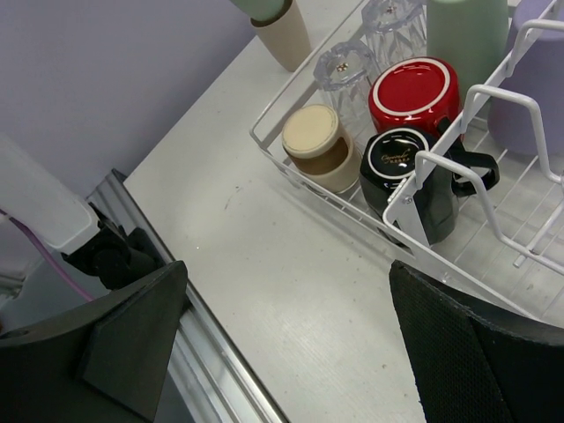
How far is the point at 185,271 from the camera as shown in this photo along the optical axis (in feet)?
0.48

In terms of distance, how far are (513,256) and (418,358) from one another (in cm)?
29.2

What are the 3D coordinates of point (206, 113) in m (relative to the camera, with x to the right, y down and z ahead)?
(-0.159, -0.200, 0.666)

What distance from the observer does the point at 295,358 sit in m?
0.40

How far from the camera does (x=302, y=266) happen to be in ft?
1.45

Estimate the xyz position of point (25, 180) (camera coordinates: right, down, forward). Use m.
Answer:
(-0.267, -0.037, 0.346)

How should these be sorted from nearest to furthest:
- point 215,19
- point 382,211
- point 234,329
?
point 382,211 < point 234,329 < point 215,19

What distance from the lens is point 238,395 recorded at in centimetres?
40.7

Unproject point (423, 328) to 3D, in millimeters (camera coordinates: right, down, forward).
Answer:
(43, 35, 109)

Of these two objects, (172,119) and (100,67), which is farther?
(172,119)

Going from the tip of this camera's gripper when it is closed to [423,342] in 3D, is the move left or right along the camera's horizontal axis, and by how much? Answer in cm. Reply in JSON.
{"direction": "right", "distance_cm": 4.4}

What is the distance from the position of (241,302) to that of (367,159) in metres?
0.28

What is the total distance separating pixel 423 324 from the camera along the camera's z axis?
10.9cm

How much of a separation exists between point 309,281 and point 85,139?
0.52 m

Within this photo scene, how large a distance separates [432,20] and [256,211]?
1.043 ft

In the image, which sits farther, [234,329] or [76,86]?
[76,86]

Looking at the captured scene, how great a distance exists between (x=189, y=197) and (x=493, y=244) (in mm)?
449

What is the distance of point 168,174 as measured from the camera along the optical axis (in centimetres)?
64.0

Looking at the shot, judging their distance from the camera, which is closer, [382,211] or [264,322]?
[382,211]

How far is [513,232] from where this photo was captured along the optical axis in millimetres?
352

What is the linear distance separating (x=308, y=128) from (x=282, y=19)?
0.25m

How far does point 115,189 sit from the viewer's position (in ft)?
2.24

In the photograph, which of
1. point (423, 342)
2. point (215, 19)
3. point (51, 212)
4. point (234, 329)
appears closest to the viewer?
point (423, 342)

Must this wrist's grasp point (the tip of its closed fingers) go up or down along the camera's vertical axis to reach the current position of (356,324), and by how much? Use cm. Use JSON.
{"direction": "down", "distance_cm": 10.2}

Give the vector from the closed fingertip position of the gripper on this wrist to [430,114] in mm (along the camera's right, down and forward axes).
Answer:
(125, -108, 152)

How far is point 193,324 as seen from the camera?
475mm

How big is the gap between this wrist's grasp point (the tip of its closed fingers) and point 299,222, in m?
0.32
